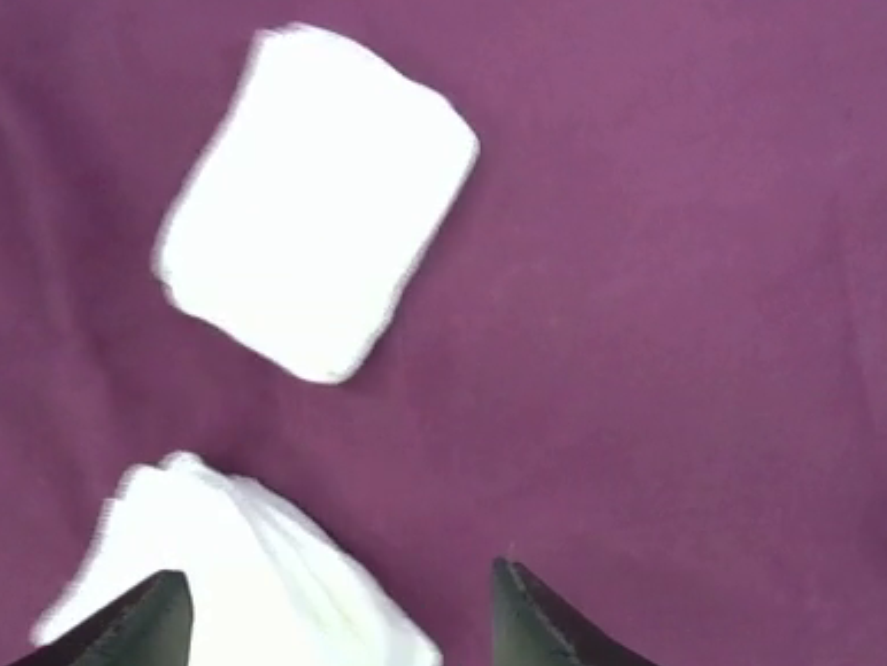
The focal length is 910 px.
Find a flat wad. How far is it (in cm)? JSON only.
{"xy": [315, 200], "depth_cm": 19.8}
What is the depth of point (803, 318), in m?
0.204
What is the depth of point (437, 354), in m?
0.213
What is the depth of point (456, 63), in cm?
20.0
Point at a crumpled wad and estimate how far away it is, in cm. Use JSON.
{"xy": [253, 646], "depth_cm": 20.0}
